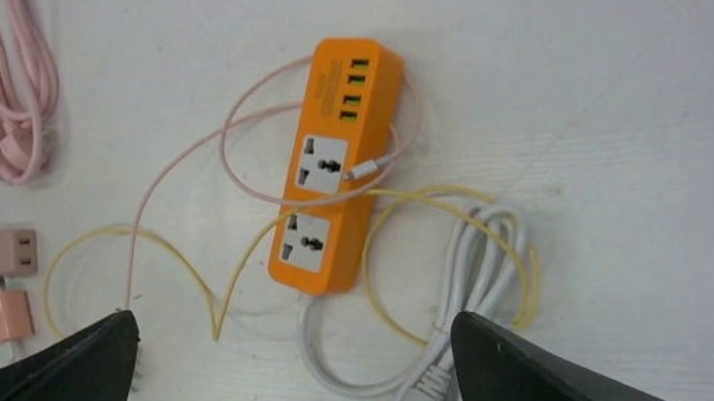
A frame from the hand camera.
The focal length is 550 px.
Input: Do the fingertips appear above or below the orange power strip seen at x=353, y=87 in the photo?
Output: below
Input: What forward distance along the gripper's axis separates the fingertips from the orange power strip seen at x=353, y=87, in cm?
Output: roughly 20.9 cm
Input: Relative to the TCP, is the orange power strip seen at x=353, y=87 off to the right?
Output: yes
